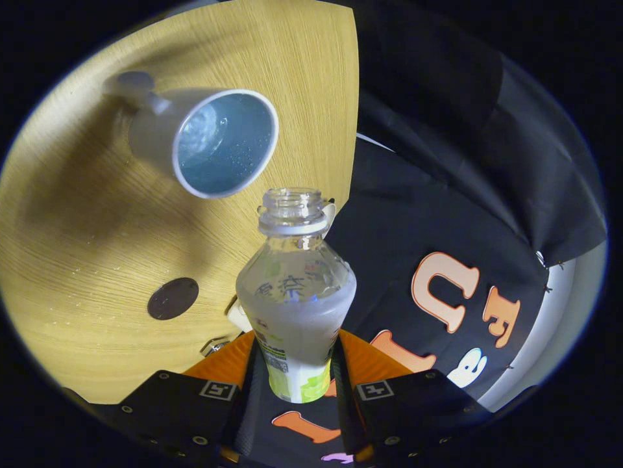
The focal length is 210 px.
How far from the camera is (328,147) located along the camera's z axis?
1.382 feet

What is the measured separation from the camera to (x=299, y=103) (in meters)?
0.246

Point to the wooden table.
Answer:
(93, 214)

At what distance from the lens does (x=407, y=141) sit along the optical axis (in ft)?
2.857

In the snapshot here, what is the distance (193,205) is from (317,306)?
0.678 ft

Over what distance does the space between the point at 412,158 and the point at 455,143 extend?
0.868ft

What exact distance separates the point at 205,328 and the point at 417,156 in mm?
1183

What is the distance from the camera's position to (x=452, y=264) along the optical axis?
755mm

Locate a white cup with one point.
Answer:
(203,140)

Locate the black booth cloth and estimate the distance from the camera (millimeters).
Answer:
(449, 195), 938 millimeters

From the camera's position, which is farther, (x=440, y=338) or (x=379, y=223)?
(x=379, y=223)

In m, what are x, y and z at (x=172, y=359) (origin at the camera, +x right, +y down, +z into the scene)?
(-0.371, 0.388, 0.383)

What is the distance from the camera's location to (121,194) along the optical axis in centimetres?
12.5

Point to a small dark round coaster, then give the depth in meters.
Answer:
[172,298], 0.270 meters

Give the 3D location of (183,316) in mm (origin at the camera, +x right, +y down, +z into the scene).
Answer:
(-246, 180, 327)

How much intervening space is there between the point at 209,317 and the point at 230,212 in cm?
32.8

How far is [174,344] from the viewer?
1.152 feet

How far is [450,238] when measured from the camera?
2.679ft

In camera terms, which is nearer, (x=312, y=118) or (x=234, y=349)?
(x=234, y=349)

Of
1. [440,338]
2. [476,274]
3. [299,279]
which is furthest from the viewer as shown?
[476,274]

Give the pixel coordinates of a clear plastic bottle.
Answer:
(294, 285)

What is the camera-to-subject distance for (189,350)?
43.7 centimetres
